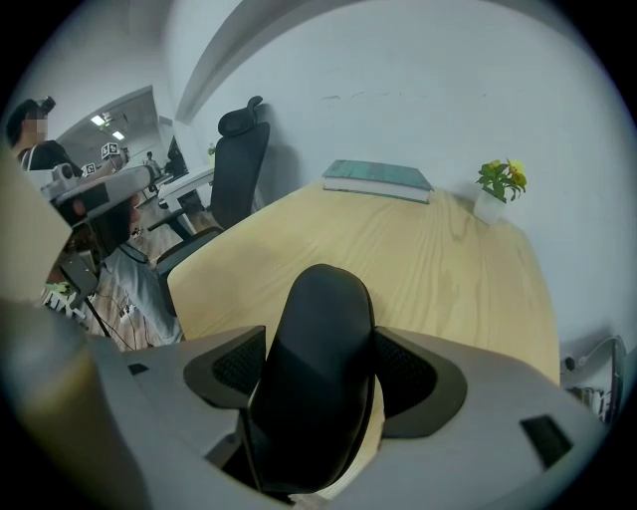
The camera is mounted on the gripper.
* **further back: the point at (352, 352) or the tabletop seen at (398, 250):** tabletop seen at (398, 250)
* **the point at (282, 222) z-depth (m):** 0.275
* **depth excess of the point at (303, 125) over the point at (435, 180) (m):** 0.160
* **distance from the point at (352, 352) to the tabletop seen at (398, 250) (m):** 0.159
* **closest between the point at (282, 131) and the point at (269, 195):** point at (282, 131)
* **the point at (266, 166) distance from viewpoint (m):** 0.844
